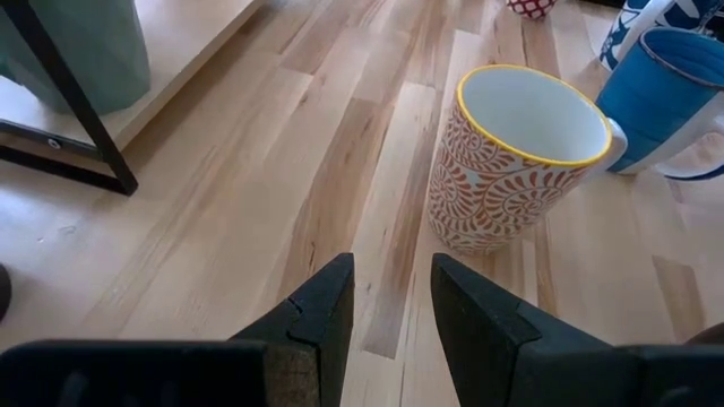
If x-coordinates increased from the right edge toward the left edge, would the blue mug at [662, 96] have a higher x-coordinate than the teal mug at [92, 26]? no
Suppose two copies of the orange-patterned mug at [532, 137] slid sideways at the same speed in opposite directions. Which way, left or right, is the one that exits the photo last going? left
When pixel columns are numbered from the left, which object has the smaller column index, the blue mug at [662, 96] or the teal mug at [92, 26]? the teal mug
Does the left side of the frame lie nearer to the orange-patterned mug at [532, 137] than the right side does? no
